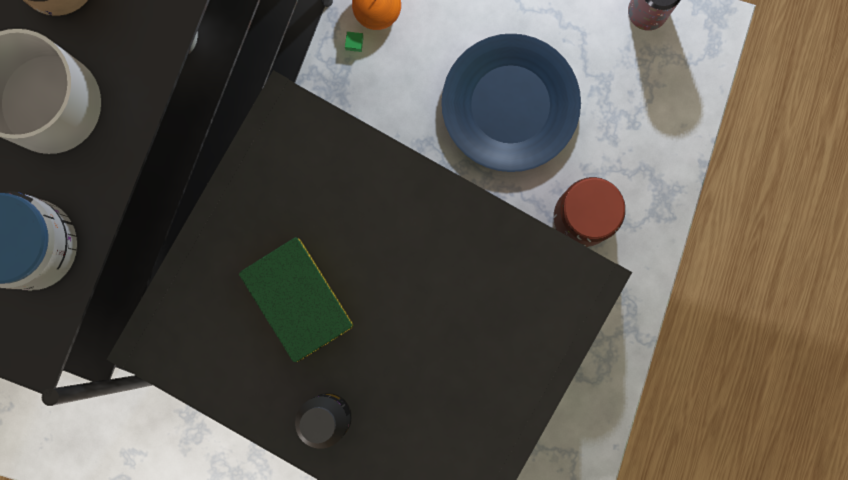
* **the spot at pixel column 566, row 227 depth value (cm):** 180
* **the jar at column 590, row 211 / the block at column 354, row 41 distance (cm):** 39
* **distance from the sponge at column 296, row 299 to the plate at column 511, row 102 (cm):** 64
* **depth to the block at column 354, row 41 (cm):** 191
